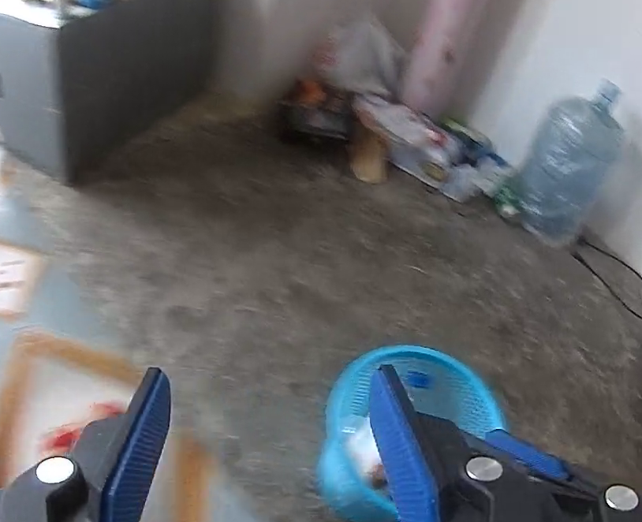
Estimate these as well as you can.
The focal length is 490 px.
Between point (x=216, y=90) and point (x=554, y=332), the one that lies farther from the camera is point (x=216, y=90).
When point (x=403, y=78) and point (x=139, y=137) are compared by camera distance, the farther is point (x=403, y=78).
Between point (x=562, y=389) and point (x=310, y=9), the one more in the foreground is point (x=562, y=389).
The estimated distance from point (x=128, y=188) to point (x=562, y=389) is 43.3 inches.
